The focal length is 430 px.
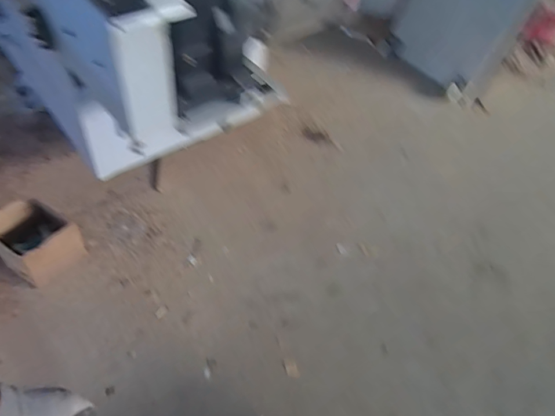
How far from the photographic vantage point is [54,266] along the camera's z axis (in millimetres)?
1378

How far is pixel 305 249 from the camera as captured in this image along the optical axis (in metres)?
1.54

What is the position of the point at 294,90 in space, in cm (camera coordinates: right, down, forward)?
(8.7, -59.8, 221.3)

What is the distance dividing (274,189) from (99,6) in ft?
2.96

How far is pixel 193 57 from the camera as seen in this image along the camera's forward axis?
3.263ft

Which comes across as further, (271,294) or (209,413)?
(271,294)

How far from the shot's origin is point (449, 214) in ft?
5.27

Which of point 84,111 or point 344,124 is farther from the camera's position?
point 344,124

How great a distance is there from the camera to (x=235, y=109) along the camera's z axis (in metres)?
1.10

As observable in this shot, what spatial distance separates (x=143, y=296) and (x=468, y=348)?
1.07 m

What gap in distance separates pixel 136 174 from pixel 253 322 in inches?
29.53

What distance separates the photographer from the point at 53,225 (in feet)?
4.55

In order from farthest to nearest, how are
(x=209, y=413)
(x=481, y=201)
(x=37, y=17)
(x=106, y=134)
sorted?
(x=481, y=201)
(x=106, y=134)
(x=209, y=413)
(x=37, y=17)

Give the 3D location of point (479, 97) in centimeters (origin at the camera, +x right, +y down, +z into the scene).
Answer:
(105.0, -57.9, 229.4)

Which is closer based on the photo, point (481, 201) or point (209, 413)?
point (209, 413)

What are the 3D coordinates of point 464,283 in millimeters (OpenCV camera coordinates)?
(649, 261, 1527)

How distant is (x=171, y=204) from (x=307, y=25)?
2.671ft

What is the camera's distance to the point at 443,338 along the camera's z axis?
1464 mm

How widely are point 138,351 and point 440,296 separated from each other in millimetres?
1018

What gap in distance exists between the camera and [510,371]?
135.9 centimetres

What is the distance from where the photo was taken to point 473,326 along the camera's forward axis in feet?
4.79

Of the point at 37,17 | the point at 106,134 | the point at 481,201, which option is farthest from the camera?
the point at 481,201

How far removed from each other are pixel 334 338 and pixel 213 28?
3.185 feet
